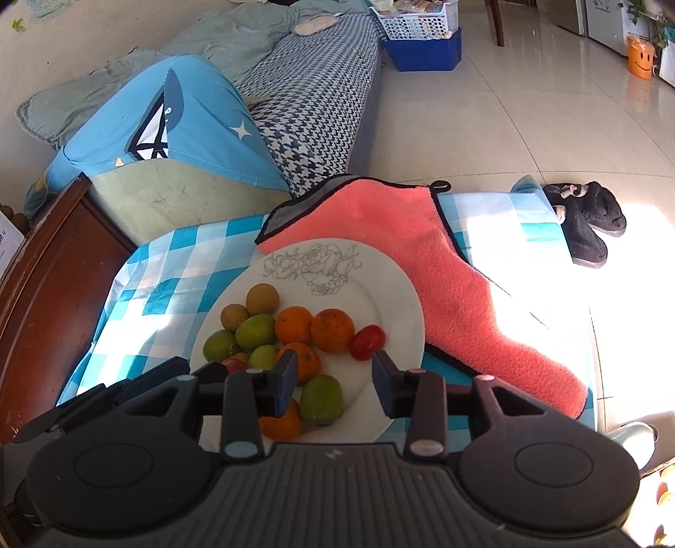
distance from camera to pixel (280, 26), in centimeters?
Maybe 116.9 cm.

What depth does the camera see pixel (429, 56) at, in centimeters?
Somewhere near 122.5 cm.

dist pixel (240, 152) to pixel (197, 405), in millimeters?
Approximately 323 mm.

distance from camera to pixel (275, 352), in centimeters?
Estimated at 22.7 cm.

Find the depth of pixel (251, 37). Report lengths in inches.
About 38.9 in from the camera.

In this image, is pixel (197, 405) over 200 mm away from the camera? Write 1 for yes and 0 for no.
0

